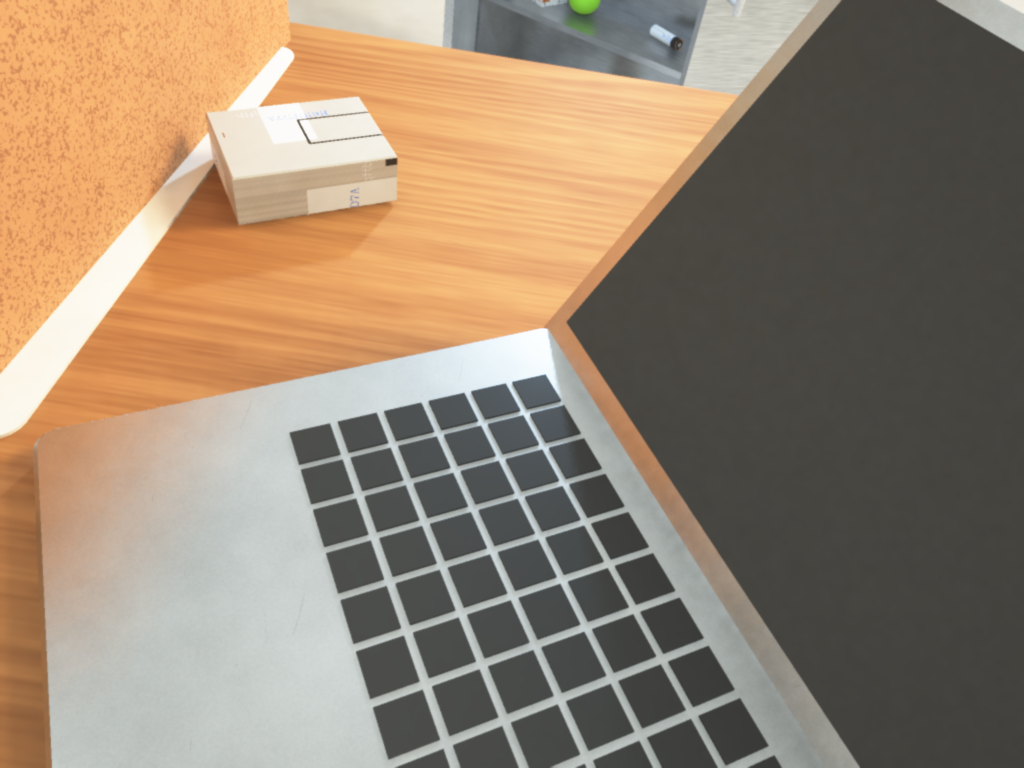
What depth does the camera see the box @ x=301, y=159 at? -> The estimated depth of the box @ x=301, y=159 from the camera is 0.415 metres.
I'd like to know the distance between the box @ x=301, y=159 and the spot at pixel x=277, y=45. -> The vector from the box @ x=301, y=159 to the spot at pixel x=277, y=45 has a length of 0.185 metres.
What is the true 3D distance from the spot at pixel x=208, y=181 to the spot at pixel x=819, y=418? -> From the spot at pixel x=208, y=181 to the spot at pixel x=819, y=418 it is 0.343 metres.
